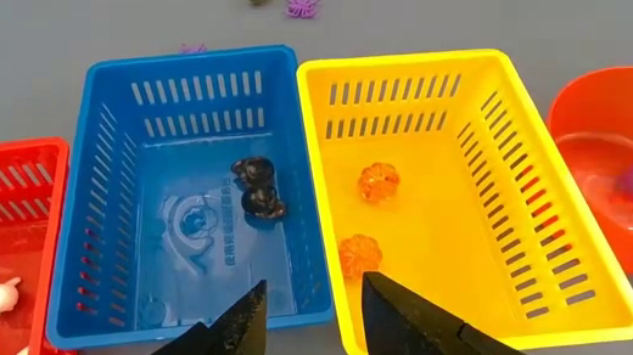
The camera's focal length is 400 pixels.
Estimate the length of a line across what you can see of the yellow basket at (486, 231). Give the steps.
True size ~ 11.4 cm
Opposite edges: (320, 215), (577, 189)
Size in pixels = sqrt((577 - 320)**2 + (215 - 189)**2) = 258 px
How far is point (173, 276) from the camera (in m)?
0.214
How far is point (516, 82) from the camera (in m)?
0.199
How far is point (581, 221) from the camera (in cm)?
16.5
